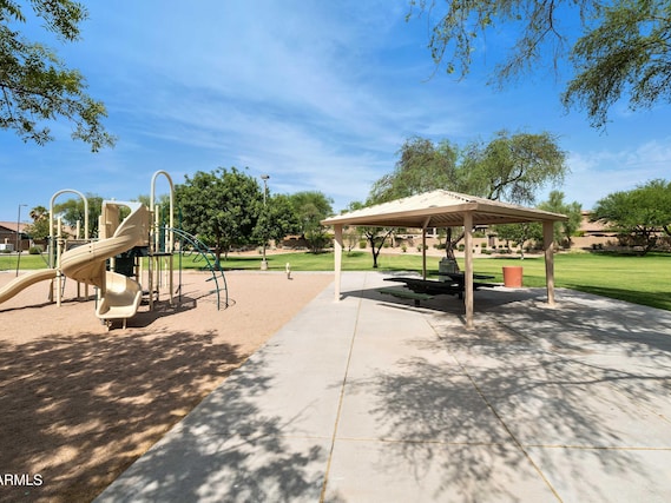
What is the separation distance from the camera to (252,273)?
24661mm

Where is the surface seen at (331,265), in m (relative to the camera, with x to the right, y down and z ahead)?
(-0.35, 1.36, 33.84)

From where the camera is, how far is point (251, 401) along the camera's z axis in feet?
14.0

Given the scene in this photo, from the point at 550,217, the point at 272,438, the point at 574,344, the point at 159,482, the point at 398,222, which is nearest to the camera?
the point at 159,482

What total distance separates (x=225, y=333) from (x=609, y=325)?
8.81 metres

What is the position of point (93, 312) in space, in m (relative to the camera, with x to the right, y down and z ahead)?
(-7.37, 1.87, 10.63)

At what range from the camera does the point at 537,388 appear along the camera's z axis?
4.54 m

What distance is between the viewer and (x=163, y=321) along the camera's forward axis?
954 centimetres

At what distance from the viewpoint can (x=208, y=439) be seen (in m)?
3.39

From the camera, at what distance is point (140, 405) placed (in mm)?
4293

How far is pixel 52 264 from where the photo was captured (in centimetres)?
1281

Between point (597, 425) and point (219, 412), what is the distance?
4.01 metres

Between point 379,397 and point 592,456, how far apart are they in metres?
2.12

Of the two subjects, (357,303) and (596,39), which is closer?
(596,39)

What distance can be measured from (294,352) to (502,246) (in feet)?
205

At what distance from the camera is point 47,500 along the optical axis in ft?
8.61

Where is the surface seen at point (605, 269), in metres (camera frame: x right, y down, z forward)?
(21.53, 1.40, 27.87)

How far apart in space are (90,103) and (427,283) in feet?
34.2

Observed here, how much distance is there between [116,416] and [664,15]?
1254 centimetres

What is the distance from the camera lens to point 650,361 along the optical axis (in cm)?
561

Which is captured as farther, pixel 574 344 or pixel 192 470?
pixel 574 344

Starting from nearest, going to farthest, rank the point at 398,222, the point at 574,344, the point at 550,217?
the point at 574,344
the point at 550,217
the point at 398,222

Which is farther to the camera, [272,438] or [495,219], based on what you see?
[495,219]
